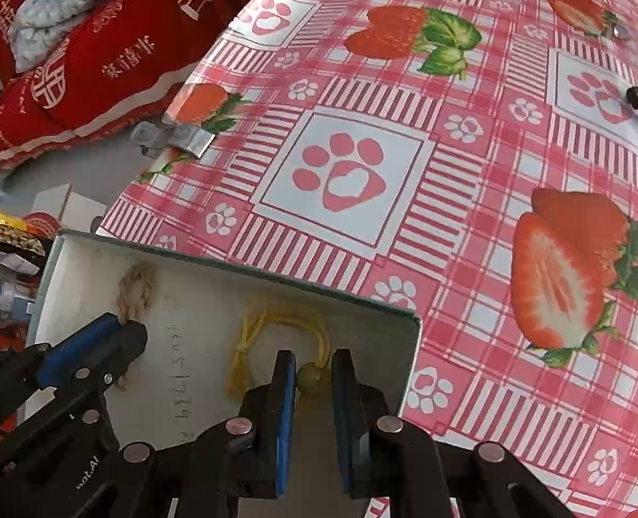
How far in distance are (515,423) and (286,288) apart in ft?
0.36

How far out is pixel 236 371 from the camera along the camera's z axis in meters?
0.14

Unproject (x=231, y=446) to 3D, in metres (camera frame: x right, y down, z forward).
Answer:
(-0.019, 0.041, 0.064)

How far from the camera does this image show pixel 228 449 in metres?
0.06

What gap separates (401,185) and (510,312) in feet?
0.25

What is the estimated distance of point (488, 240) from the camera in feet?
0.43

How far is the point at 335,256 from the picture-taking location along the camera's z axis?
14.9cm

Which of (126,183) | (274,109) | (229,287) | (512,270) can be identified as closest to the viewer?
(512,270)

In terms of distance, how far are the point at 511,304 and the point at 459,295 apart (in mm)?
24

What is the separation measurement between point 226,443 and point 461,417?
95mm

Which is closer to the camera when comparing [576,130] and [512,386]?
[512,386]

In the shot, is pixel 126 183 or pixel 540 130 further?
pixel 126 183

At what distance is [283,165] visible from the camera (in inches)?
6.79

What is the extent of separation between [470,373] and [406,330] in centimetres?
3.6

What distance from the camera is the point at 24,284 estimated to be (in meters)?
0.44

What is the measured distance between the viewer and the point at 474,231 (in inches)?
5.32

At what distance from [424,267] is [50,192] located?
4.136ft

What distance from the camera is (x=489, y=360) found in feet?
0.39

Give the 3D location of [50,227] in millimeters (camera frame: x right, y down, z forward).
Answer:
(-564, -76, 540)

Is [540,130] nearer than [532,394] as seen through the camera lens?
No

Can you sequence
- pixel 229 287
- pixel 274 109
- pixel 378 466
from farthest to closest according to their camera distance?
pixel 274 109 > pixel 229 287 > pixel 378 466

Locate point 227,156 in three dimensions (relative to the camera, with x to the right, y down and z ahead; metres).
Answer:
(-0.053, -0.061, 0.187)

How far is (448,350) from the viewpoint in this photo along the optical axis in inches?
4.89
